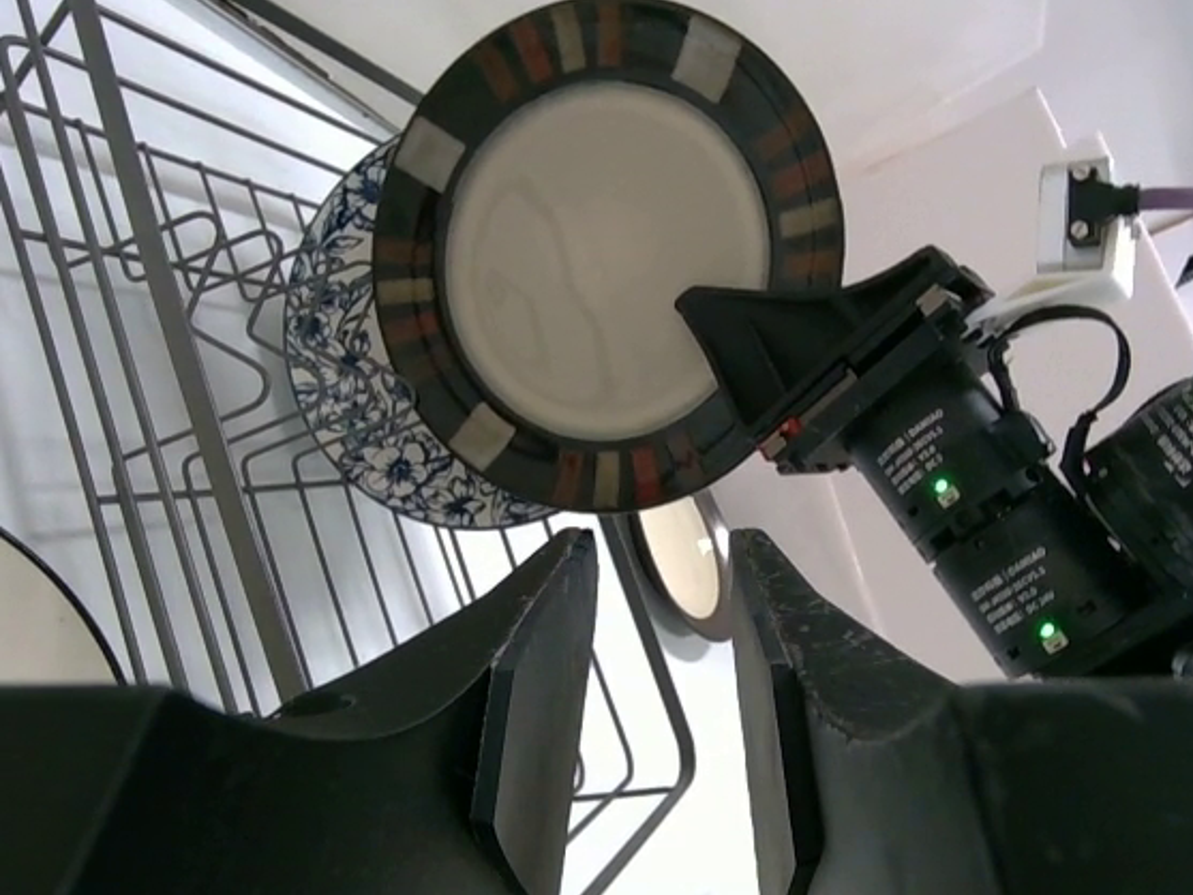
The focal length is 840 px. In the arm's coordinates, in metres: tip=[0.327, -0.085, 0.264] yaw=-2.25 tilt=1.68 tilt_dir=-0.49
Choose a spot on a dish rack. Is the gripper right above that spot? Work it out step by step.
Dish rack: at (168, 170)
Going straight down, the gripper lands: left of the image
Gap right in the image ≈ -0.090 m (as if seen from straight overhead; perspective puts the point's pixel right of the landing spot)
Gap up in the image ≈ 0.314 m
Image right, in the arm's axes = (cos(yaw), sin(yaw)) = (cos(-2.25), sin(-2.25)) = (-0.628, -0.778)
Image up, in the arm's axes = (-sin(yaw), cos(yaw)) = (0.778, -0.628)
Move = gap right × image right + gap up × image up = -0.090 × (-0.628, -0.778) + 0.314 × (0.778, -0.628) = (0.301, -0.127) m
Target = tip + move = (0.327, -0.085) + (0.301, -0.127) = (0.628, -0.212) m
Distance to move = √(0.301² + (-0.127)²) = 0.327 m
Lined up (within 0.02 m)? 0.327 ≥ 0.02, so no
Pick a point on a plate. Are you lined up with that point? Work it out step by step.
Plate: at (611, 157)
Going straight down, the gripper lands: left of the image
Gap right in the image ≈ 0.004 m
Gap up in the image ≈ 0.256 m
Image right, in the arm's axes = (cos(yaw), sin(yaw)) = (cos(-2.25), sin(-2.25)) = (-0.628, -0.778)
Image up, in the arm's axes = (-sin(yaw), cos(yaw)) = (0.778, -0.628)
Move = gap right × image right + gap up × image up = 0.004 × (-0.628, -0.778) + 0.256 × (0.778, -0.628) = (0.197, -0.164) m
Target = tip + move = (0.327, -0.085) + (0.197, -0.164) = (0.524, -0.249) m
Distance to move = √(0.197² + (-0.164)²) = 0.256 m
Lined up (within 0.02 m)? 0.256 ≥ 0.02, so no
